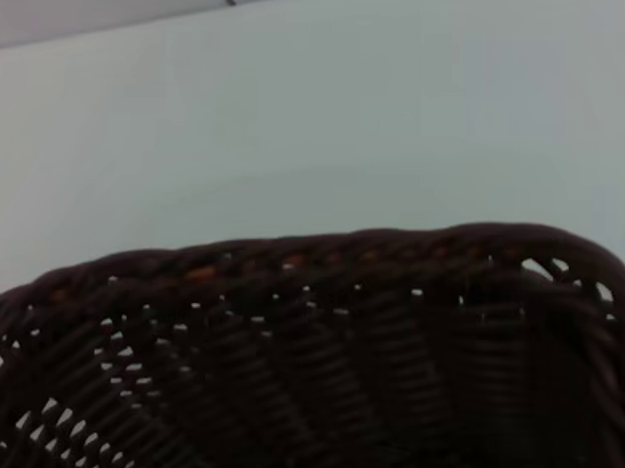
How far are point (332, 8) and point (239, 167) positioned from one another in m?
0.087

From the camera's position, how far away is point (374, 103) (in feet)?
1.274

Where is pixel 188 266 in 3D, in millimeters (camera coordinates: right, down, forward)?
(-30, 8, 240)

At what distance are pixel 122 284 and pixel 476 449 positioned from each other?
114 millimetres

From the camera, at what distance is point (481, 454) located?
0.283m

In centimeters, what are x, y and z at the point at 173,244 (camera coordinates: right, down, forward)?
(-5.5, 0.4, 38.9)

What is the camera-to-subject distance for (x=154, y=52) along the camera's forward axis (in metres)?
0.461

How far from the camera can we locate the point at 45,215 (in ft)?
1.413

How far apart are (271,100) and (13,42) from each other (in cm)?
16.6

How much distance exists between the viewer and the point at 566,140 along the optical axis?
13.43 inches

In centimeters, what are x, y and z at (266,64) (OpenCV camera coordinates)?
(-2.0, -7.4, 42.6)

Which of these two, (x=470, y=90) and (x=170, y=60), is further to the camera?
(x=170, y=60)

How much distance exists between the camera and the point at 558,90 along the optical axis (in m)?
0.355

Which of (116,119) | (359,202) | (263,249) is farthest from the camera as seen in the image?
(116,119)

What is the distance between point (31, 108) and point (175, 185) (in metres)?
0.111

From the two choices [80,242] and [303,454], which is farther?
[80,242]

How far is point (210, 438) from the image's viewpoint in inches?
11.72

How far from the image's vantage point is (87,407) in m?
0.277

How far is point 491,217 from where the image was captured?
0.337 meters

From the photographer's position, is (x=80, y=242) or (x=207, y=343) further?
(x=80, y=242)

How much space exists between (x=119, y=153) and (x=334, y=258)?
233mm

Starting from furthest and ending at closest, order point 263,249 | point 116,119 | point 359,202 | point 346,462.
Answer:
point 116,119
point 359,202
point 346,462
point 263,249

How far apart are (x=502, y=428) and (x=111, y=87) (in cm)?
27.2
